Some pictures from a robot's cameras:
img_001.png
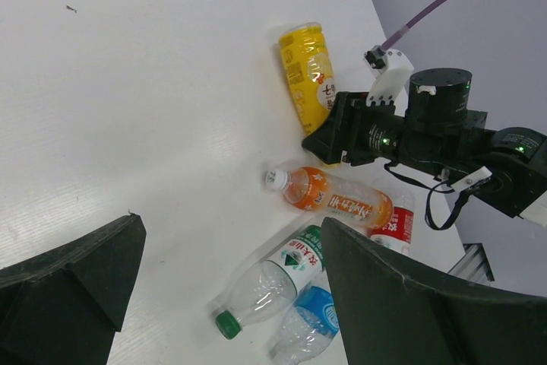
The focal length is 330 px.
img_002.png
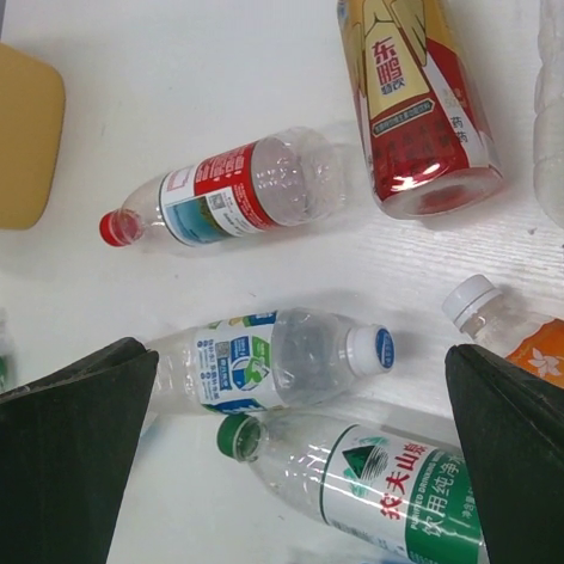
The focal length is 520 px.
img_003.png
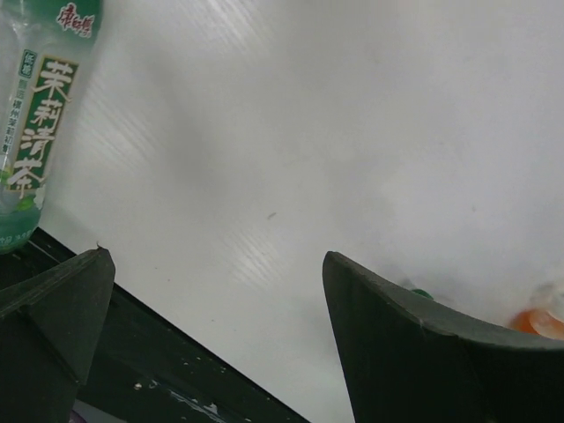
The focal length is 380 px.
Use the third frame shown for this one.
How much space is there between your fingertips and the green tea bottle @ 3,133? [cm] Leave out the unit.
14.6
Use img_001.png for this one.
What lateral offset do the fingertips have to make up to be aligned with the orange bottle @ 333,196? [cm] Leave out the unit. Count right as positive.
13.4
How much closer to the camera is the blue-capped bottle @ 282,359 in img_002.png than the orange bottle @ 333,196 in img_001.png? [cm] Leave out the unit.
15.4
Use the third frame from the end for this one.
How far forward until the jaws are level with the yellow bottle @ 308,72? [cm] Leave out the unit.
34.6
